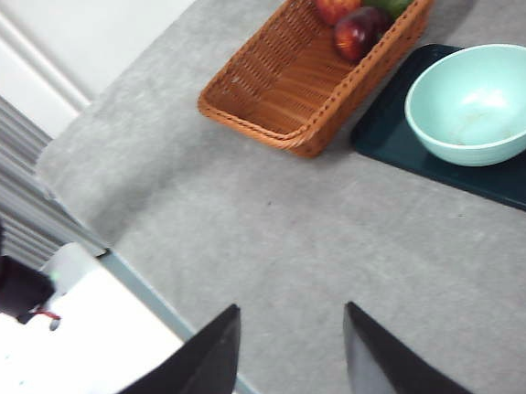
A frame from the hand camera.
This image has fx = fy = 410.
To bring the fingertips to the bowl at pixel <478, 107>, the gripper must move seven inches right, one inch up and twelve inches forward.
